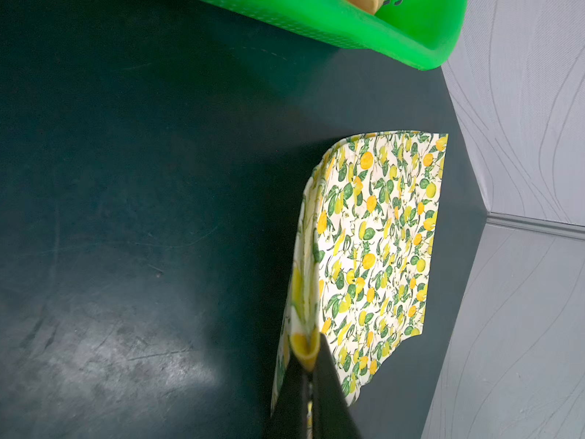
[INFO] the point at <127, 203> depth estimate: 16.2 cm
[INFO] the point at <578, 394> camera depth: 50.0 cm
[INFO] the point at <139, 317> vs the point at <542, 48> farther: the point at <542, 48>
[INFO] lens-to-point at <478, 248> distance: 69.7 cm
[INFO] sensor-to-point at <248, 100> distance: 19.8 cm
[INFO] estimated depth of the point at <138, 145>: 16.1 cm
